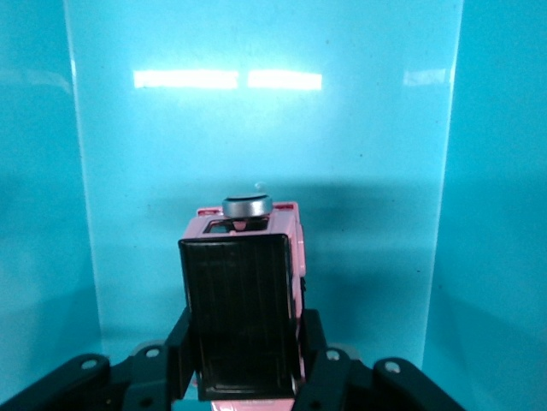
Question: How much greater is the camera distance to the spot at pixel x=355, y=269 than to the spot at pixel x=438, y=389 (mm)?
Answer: 112mm

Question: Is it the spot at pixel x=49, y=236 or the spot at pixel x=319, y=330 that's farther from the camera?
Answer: The spot at pixel x=49, y=236

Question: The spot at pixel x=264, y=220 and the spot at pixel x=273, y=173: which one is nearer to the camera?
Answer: The spot at pixel x=264, y=220

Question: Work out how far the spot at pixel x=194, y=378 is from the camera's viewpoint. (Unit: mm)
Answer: 139mm

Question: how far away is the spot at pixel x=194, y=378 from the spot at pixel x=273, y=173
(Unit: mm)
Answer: 115mm

